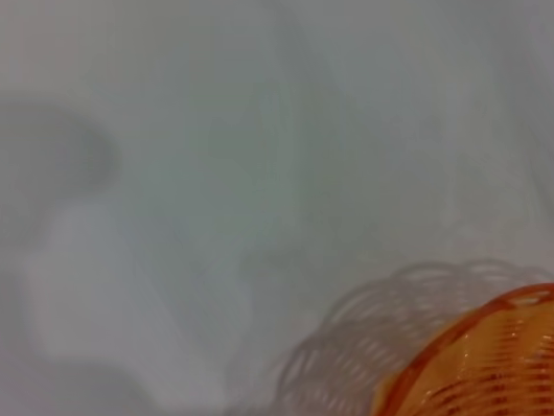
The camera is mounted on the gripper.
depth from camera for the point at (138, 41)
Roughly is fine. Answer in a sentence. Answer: In this image, the depth of the point at (138, 41) is roughly 0.22 m.
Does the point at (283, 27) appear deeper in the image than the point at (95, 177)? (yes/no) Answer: yes
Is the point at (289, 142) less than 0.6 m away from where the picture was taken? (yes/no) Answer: yes
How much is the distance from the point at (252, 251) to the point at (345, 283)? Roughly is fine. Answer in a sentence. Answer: The distance of the point at (252, 251) from the point at (345, 283) is about 0.04 m.
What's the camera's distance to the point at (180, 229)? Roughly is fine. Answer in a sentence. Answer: The photo places the point at (180, 229) at a depth of 0.22 m.
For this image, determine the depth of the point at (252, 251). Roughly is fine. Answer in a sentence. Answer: The camera's distance to the point at (252, 251) comes out to 0.23 m.
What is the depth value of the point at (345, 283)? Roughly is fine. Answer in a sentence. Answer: In this image, the depth of the point at (345, 283) is roughly 0.24 m.
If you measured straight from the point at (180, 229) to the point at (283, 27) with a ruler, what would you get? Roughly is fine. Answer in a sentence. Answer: From the point at (180, 229) to the point at (283, 27) it is 0.09 m.
